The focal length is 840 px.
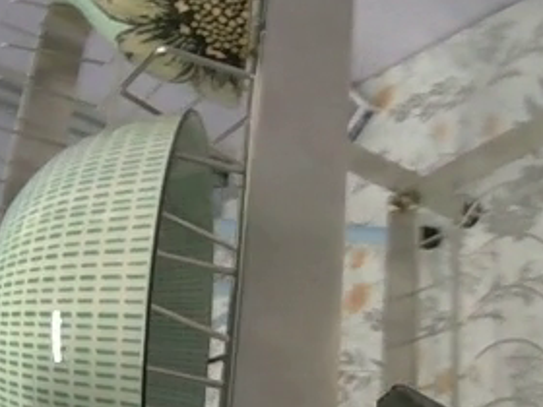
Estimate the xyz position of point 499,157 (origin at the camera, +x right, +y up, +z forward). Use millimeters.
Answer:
(172, 33, 687)

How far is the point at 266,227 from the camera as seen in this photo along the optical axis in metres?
0.206

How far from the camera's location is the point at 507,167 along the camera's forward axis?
26.74 inches

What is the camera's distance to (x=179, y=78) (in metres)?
0.259

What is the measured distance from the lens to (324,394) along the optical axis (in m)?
0.197

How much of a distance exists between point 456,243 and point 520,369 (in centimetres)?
12.9

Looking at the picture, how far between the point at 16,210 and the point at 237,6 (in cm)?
8.5

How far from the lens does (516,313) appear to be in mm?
617

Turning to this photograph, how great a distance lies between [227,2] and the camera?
0.227 m

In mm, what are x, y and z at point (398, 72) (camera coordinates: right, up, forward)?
(117, 123, 847)

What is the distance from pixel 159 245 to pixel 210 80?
106mm

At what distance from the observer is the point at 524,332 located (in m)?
0.603

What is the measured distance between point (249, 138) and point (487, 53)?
1.889 ft

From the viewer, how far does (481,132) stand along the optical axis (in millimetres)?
719

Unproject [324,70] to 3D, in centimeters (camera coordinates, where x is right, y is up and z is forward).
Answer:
(1.3, 3.6, 23.8)

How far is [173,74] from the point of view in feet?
0.847
